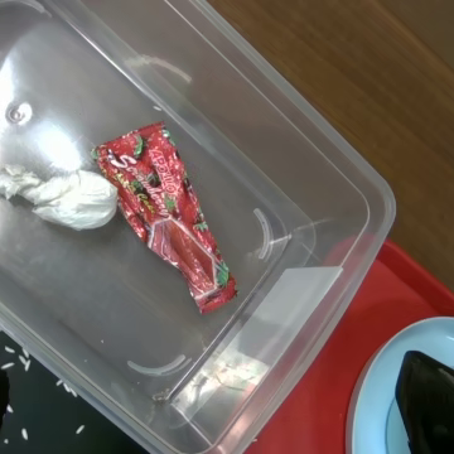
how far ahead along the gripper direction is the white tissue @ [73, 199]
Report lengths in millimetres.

156 mm.

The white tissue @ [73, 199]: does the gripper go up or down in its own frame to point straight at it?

Down.

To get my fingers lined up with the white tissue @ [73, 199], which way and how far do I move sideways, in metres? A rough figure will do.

Left: 0.08 m.

